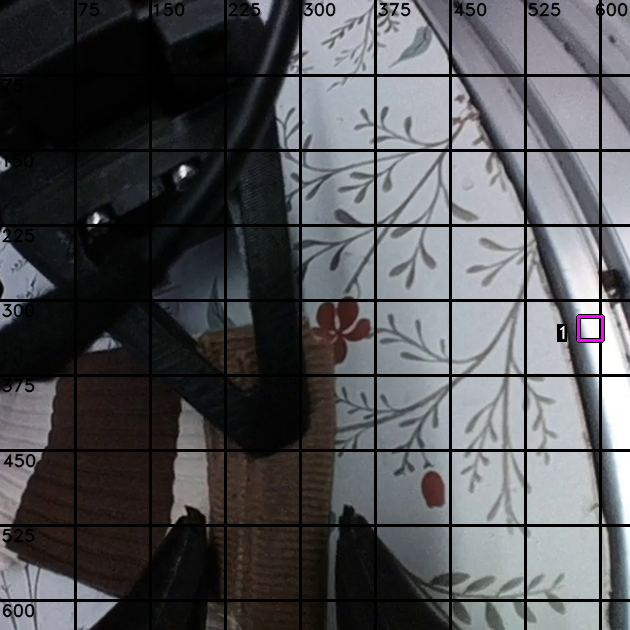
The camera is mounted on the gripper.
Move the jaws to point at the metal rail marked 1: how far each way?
7.4 cm to the right and 4.6 cm up, roughly.
